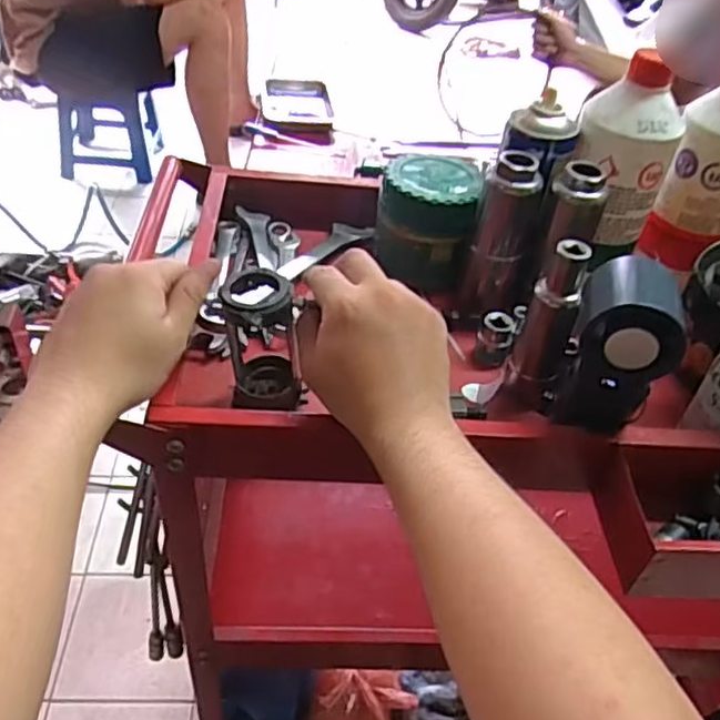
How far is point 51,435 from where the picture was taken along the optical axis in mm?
356

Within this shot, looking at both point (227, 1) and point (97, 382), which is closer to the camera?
point (97, 382)

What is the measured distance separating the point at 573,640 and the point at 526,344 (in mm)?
330

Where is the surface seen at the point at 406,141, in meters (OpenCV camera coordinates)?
(0.146, -0.682, 2.224)

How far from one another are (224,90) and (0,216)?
2.201ft

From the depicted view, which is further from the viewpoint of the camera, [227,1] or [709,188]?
[227,1]

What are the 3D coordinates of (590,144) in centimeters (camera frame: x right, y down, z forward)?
(20.1, -18.8, 62.0)

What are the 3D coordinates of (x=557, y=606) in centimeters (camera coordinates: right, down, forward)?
(7.8, 9.7, 27.7)

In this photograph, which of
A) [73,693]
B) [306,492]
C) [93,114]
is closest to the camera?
[306,492]

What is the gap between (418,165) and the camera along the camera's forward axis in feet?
2.262

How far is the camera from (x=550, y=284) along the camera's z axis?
1.729ft

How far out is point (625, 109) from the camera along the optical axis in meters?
0.602

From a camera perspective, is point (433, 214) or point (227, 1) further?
point (227, 1)

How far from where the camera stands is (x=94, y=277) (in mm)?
441

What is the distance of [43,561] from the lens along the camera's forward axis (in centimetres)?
30.2

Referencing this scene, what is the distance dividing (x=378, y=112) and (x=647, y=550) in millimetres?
2126

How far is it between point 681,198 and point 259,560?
1.913 feet

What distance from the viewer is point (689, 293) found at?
62.9cm

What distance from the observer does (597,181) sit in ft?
1.934

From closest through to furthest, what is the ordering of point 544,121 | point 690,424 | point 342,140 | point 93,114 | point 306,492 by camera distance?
1. point 690,424
2. point 544,121
3. point 306,492
4. point 342,140
5. point 93,114

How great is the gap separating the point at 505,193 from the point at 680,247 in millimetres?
207

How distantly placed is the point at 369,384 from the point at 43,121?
2.633m

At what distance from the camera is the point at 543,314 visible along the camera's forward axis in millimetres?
541
